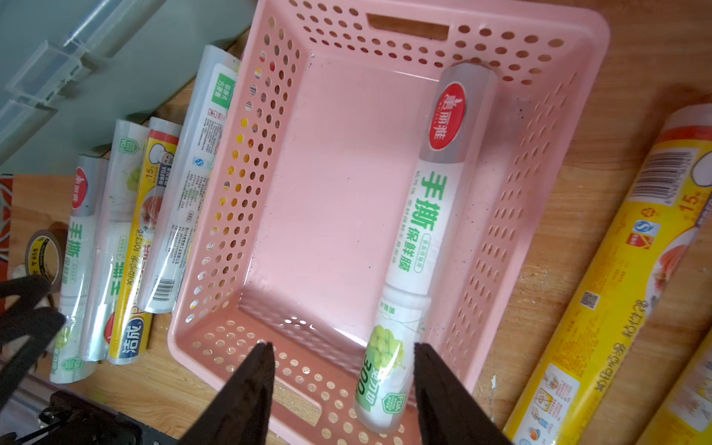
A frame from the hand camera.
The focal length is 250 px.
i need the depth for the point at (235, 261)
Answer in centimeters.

28.6 centimeters

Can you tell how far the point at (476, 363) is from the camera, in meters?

0.175 meters

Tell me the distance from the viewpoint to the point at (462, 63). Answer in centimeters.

20.6 centimeters

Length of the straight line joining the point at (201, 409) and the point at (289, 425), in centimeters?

21.6 centimeters

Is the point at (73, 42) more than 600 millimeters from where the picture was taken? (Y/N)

N

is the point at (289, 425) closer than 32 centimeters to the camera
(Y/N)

Y

